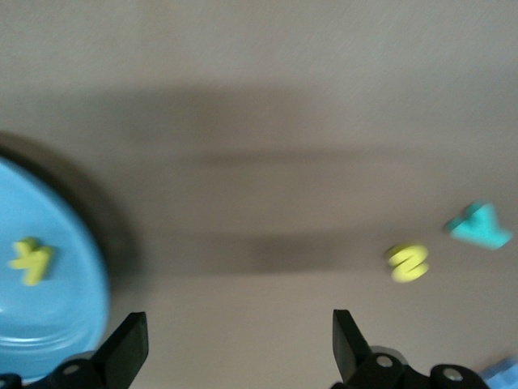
left or right of the gripper, the blue plate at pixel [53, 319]? Tell me briefly.
Left, I think.

Find the distance between the blue plate and the camera. Tell me briefly.
About 24.4 cm from the camera.

Vertically, in the tool's frame, how far is it from the tool tip's line to the blue plate? Tell me briefly.
4.0 cm down in the tool frame.

